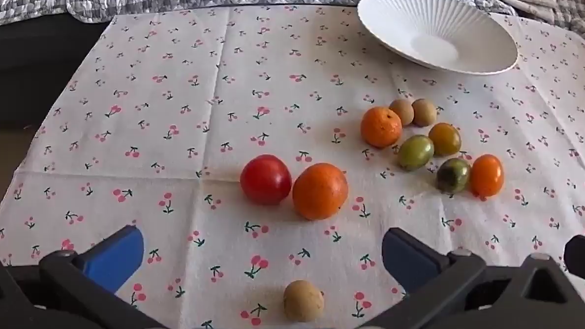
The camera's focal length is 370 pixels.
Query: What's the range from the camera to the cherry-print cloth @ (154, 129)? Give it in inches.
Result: About 13.7 in.
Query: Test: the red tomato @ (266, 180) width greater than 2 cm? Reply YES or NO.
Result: YES
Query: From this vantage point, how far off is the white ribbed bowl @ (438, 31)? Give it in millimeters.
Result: Maybe 455 mm.
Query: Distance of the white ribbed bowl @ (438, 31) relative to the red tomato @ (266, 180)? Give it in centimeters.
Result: I get 35.6 cm.
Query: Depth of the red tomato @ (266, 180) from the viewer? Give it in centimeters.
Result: The red tomato @ (266, 180) sits about 27.1 cm away.
